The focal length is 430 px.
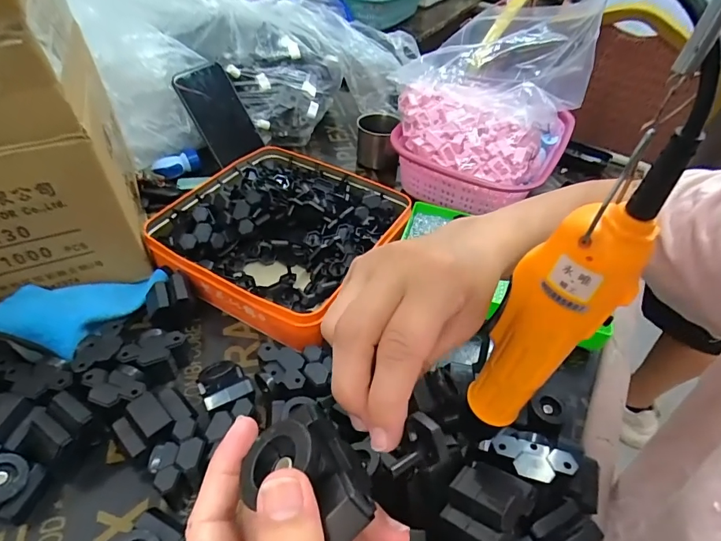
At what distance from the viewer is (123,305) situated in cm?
44.9

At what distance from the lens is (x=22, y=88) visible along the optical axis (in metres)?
0.316

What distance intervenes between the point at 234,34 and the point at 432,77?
31.7 cm

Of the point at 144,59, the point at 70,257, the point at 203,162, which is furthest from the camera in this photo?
the point at 203,162

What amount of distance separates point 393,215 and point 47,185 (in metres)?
0.362

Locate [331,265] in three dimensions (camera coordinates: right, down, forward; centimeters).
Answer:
(-3.2, -0.6, 48.7)

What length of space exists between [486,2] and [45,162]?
1.468m

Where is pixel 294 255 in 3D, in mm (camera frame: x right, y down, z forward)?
(-82, -19, 539)

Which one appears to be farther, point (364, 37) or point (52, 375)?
point (364, 37)

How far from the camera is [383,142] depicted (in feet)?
2.168

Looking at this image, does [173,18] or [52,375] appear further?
[173,18]

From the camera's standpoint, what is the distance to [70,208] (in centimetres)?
39.3

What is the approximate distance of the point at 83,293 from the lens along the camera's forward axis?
43.4cm

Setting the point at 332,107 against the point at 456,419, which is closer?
the point at 456,419

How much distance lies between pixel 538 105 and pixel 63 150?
1.758 feet

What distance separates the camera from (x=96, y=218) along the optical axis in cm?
41.2

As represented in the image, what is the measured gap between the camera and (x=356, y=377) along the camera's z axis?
176 millimetres

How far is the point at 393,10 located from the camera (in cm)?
105.7

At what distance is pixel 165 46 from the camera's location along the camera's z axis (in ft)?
1.977

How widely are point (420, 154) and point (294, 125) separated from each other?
0.235 meters

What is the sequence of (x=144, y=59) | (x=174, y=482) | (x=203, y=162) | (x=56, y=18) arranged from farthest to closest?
(x=203, y=162), (x=144, y=59), (x=56, y=18), (x=174, y=482)

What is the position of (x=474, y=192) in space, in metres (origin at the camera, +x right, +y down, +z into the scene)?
(0.150, -0.103, 0.574)

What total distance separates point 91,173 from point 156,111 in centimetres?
26.5
